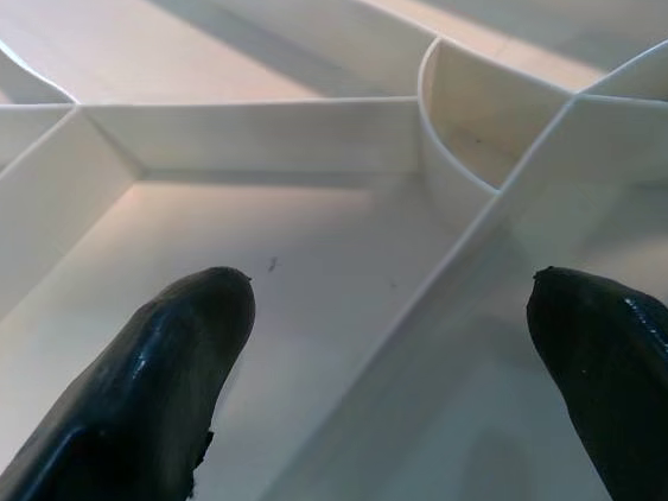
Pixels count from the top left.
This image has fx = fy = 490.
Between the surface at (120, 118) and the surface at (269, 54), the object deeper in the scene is the surface at (269, 54).
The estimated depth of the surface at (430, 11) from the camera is 18.9 centimetres.
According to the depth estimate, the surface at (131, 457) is 5.9 centimetres from the camera.
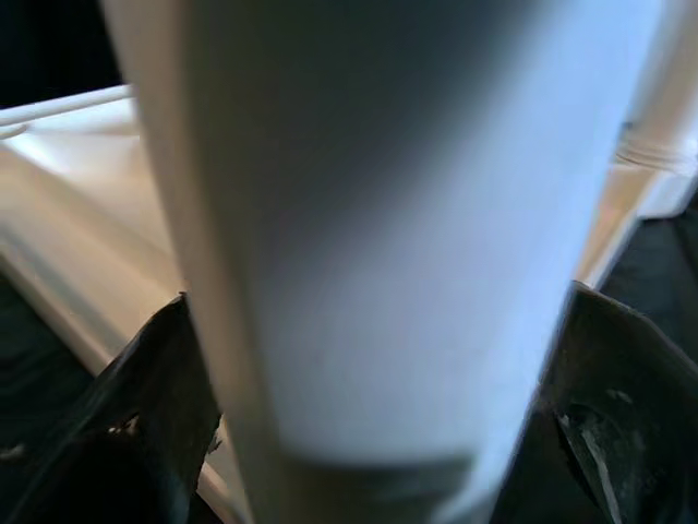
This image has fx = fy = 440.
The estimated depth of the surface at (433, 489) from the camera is 6.3 centimetres.
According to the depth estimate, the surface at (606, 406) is 6.7 centimetres from the camera.
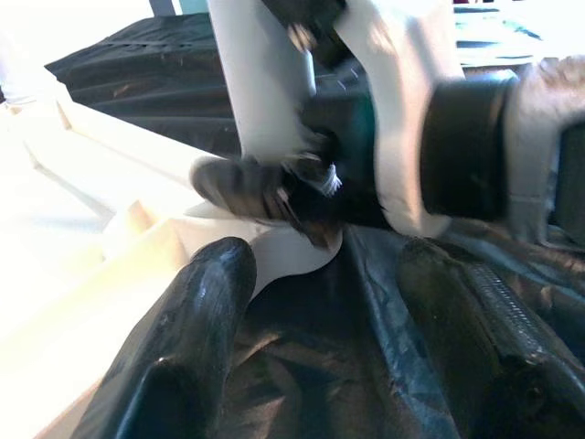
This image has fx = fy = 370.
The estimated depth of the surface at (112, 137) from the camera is 25.2 centimetres.
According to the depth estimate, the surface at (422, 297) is 8.8 centimetres from the camera.
